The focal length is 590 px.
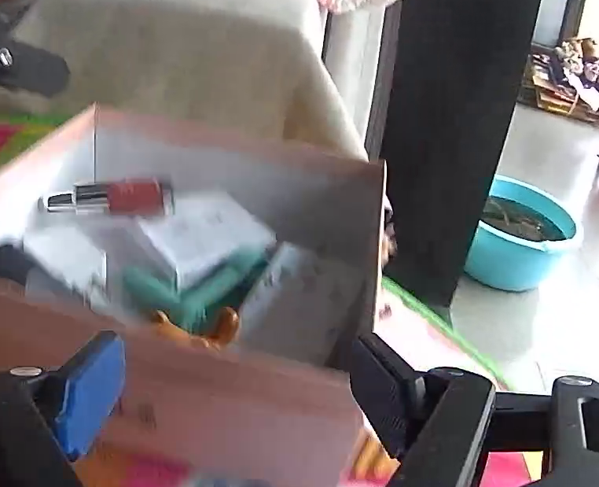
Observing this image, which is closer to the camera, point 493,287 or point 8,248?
point 8,248

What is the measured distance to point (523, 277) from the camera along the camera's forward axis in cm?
133.8

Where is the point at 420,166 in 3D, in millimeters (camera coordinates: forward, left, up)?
(1067, -225, 140)

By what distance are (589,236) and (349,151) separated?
5.199 feet

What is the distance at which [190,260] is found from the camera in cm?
31.1

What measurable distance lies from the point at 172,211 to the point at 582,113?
313.1 centimetres

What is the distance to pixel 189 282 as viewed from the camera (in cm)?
30.6

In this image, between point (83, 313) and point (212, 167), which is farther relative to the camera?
point (212, 167)

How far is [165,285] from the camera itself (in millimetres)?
304

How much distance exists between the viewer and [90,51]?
1.529 ft

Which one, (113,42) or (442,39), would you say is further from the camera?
(442,39)

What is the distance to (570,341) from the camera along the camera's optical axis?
128.9 centimetres

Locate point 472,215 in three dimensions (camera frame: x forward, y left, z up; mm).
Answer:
(1143, -347, 52)

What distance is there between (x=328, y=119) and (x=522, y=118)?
8.512 feet

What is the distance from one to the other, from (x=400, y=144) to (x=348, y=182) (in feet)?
2.321

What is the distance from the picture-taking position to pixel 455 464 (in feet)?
0.226

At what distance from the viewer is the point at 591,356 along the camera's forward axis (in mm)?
1243

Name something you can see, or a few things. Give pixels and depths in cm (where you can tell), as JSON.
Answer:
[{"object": "pink box", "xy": [148, 382], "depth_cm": 20.3}, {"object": "blue basin", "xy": [526, 233]}, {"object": "little brown toy dog", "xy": [228, 326], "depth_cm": 26.9}, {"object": "white cartons", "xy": [196, 237], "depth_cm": 33.0}, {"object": "red lipstick-style tube", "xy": [113, 197]}]
